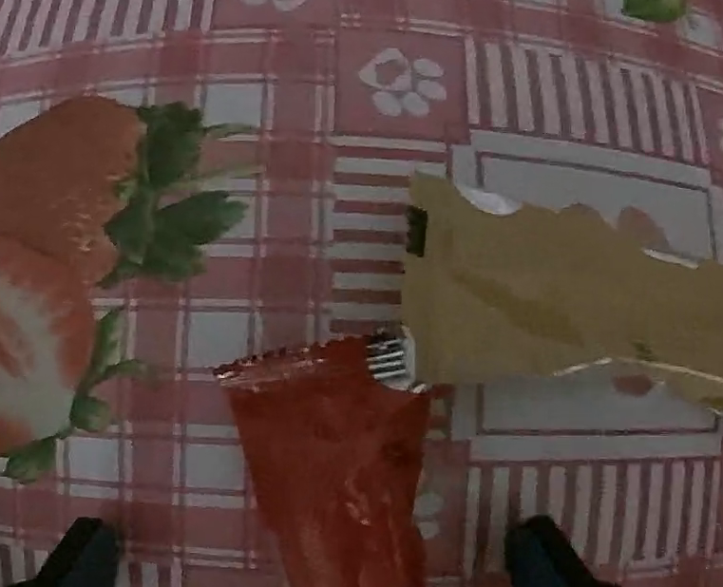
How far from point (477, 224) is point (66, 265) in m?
0.090

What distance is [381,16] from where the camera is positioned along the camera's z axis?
0.133 metres

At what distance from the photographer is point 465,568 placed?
11.4cm

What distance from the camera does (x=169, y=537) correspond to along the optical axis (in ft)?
0.362

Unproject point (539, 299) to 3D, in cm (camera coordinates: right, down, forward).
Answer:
(3.8, 0.1, 12.1)

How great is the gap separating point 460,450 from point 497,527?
0.063 feet

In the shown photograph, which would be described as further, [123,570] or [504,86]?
[504,86]

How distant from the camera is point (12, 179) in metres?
0.120

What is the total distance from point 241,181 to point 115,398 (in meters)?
0.054

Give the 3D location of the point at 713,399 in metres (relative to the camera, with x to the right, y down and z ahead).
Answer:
(0.087, 0.023, 0.123)

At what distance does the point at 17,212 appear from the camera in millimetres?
119

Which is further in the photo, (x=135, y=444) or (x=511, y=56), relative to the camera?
(x=511, y=56)

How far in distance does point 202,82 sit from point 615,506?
0.136 m

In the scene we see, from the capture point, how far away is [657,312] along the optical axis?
0.124 m

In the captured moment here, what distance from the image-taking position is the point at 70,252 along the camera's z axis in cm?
11.8

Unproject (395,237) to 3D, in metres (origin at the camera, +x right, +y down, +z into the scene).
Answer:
(0.007, -0.012, 0.124)

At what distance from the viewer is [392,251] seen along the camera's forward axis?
0.406ft

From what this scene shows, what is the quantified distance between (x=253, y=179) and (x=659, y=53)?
0.117 metres

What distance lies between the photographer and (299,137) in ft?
0.415

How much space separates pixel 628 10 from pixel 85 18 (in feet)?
0.479
